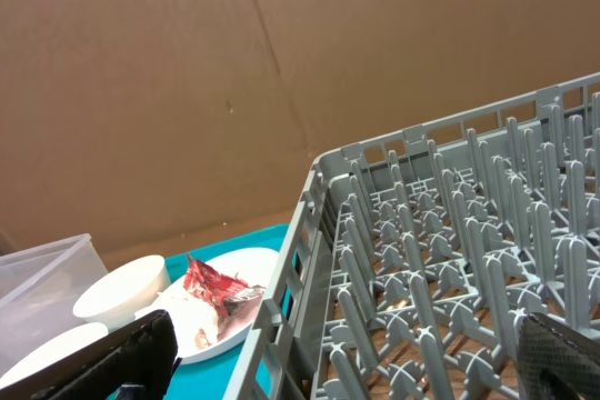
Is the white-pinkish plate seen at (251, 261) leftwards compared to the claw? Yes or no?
yes
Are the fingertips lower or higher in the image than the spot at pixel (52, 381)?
higher
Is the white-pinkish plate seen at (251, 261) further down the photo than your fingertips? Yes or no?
no
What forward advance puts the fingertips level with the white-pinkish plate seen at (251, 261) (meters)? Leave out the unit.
0.338
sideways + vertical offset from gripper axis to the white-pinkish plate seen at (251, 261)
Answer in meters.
left: 0.130, then down: 0.211
